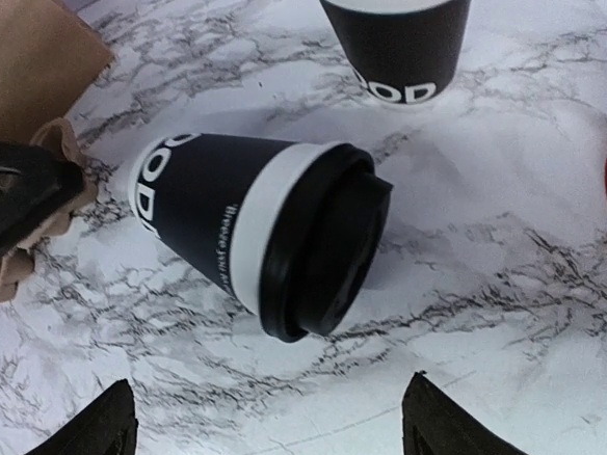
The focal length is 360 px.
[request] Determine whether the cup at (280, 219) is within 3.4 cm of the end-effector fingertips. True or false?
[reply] False.
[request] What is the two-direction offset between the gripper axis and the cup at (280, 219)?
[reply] Right 0.4 cm and up 3.5 cm.
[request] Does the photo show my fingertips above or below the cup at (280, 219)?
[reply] Below.
